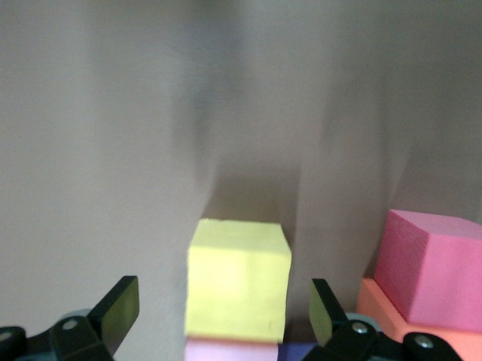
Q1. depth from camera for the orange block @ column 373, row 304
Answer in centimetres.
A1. 21.5 cm

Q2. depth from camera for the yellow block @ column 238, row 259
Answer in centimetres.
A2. 17.3 cm

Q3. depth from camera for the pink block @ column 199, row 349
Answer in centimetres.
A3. 18.6 cm

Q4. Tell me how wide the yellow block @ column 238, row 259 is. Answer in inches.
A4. 2.3 in

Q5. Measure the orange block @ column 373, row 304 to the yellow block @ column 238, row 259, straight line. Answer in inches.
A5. 4.6 in

